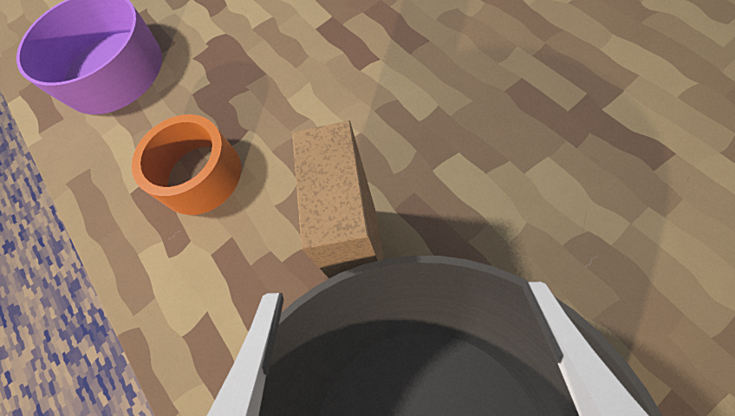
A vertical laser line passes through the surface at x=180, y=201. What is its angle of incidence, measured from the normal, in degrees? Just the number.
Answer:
90
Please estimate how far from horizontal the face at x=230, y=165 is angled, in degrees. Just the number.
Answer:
90
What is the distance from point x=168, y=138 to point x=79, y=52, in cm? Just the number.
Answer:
25.6
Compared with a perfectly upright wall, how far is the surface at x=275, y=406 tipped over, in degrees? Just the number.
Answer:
16
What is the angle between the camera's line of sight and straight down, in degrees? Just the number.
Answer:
25
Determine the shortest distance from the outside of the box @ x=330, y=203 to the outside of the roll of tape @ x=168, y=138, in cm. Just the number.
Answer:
12.1
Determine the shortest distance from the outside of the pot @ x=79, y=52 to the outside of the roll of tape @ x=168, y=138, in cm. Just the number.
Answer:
10.6
